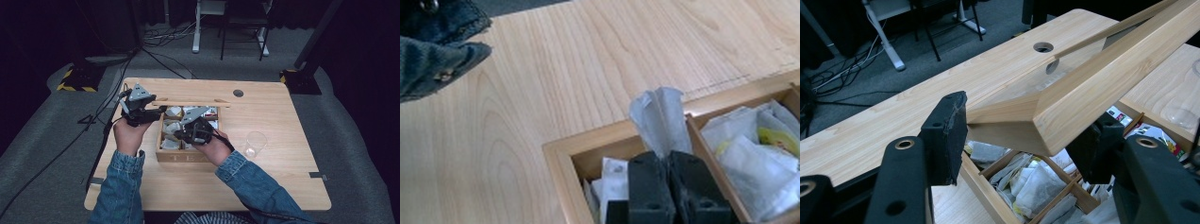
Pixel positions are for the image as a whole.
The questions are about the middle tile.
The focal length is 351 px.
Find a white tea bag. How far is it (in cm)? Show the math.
Location: (658, 118)
Edges: (652, 90), (665, 157)
Size in pixels = √((665 − 652)² + (157 − 90)²) = 68 px
True size ≈ 2.1 cm
Depth = focal length × true size ÷ size in pixels = 351 × 2.1 ÷ 68 = 10.8 cm
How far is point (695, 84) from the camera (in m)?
0.301
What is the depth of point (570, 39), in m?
0.324
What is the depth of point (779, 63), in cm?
31.7
